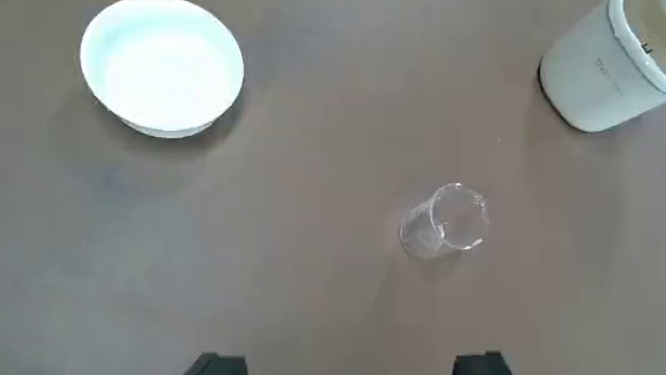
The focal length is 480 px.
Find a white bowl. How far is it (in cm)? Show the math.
Pixel: (161, 61)
Edges: (107, 8), (217, 118)
Size in the image = √((217 - 107)² + (118 - 8)²) = 156 px
Real size ≈ 11.8 cm
Depth = focal length × real size / size in the image = 480 × 11.8 / 156 = 36.3 cm
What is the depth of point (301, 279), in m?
0.414
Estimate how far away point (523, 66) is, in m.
0.597
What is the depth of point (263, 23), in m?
0.477
